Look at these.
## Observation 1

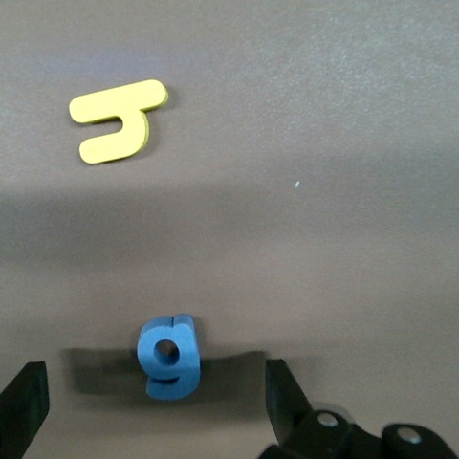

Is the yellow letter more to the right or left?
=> left
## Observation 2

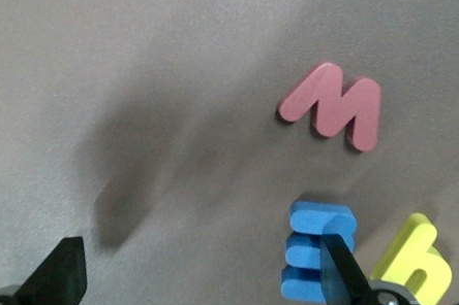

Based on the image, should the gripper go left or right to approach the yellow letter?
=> right
